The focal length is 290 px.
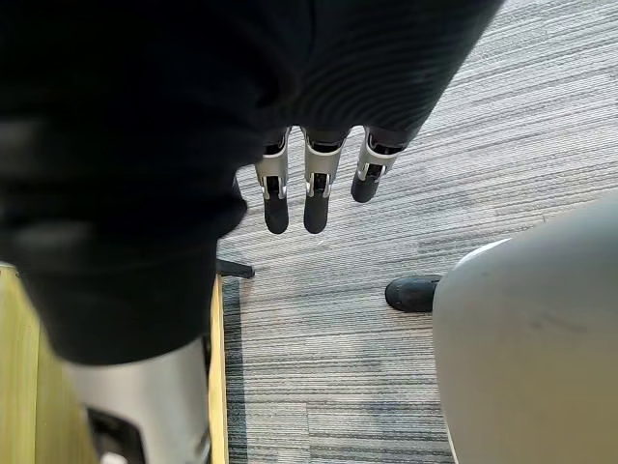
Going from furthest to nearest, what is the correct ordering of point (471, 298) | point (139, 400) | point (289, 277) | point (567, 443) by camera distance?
1. point (289, 277)
2. point (471, 298)
3. point (567, 443)
4. point (139, 400)

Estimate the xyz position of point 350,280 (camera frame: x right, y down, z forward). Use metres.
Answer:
(0.097, 0.075, 0.578)

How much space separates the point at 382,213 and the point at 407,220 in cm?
5.0

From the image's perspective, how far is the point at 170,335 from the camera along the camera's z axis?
0.06 metres

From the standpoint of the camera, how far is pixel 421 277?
1.704ft

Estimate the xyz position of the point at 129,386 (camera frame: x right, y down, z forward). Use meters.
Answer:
(-0.031, 0.026, 0.053)

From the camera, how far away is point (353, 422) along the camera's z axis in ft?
1.75

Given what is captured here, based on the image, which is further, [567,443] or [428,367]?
[428,367]

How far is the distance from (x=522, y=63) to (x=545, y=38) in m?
0.06

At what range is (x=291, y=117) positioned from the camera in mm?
71

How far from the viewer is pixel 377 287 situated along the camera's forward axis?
55.7cm

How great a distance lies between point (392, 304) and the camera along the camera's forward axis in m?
0.53

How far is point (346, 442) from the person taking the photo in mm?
534

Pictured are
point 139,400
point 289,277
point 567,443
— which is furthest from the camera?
point 289,277

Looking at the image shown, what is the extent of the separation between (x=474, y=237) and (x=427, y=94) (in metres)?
0.51

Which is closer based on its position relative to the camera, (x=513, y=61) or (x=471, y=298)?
(x=471, y=298)

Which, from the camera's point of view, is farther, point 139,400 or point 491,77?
point 491,77

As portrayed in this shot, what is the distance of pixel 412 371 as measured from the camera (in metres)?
0.51

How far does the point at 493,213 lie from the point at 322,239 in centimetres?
31.3

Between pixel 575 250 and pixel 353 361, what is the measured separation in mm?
489

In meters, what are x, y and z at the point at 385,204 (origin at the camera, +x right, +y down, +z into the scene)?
(0.167, -0.076, 0.576)

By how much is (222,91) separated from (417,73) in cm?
4.5

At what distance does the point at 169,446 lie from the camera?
0.06 metres
